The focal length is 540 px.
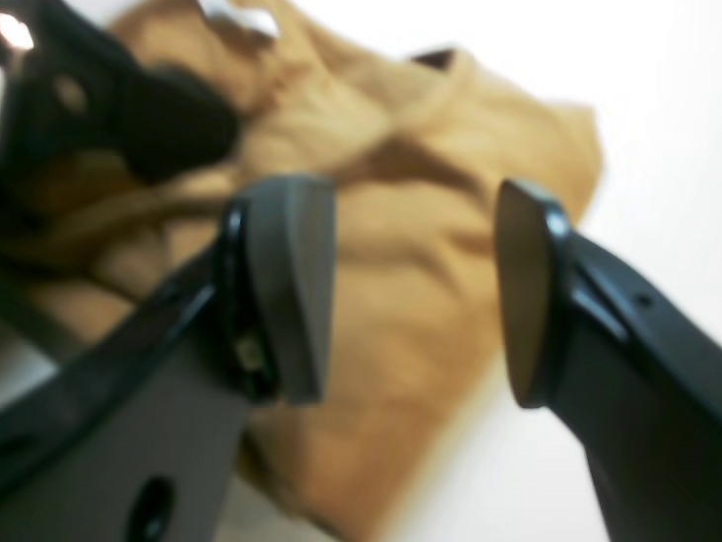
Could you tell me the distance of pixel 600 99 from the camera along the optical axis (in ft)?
0.887

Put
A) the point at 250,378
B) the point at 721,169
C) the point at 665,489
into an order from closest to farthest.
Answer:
the point at 665,489 < the point at 250,378 < the point at 721,169

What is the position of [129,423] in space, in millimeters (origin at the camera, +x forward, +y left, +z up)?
(65, 26, -17)

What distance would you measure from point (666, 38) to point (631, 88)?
0.170ft

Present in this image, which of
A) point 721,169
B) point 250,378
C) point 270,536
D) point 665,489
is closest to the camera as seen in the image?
point 665,489

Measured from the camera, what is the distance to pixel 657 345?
6.4cm

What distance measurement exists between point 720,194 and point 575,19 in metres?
0.125

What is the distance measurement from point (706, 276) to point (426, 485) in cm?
16.3

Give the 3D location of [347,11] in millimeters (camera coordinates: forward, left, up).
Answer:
(268, 6, 129)

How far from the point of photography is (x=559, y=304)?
0.265 feet

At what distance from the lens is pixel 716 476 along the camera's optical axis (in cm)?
5.4

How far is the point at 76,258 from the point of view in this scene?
19.6 centimetres

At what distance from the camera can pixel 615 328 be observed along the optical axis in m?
0.071

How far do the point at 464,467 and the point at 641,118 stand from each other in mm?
202

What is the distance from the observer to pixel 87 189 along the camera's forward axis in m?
0.188

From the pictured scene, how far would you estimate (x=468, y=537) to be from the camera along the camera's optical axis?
185 mm

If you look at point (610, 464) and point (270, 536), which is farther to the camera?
point (270, 536)

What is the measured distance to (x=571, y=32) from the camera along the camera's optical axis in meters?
0.287

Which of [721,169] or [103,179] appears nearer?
[103,179]

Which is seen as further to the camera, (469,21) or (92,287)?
(469,21)

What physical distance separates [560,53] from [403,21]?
0.285 ft

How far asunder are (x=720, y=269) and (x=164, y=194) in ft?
0.800

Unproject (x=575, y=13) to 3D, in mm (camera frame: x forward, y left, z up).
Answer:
(294, -122, 147)
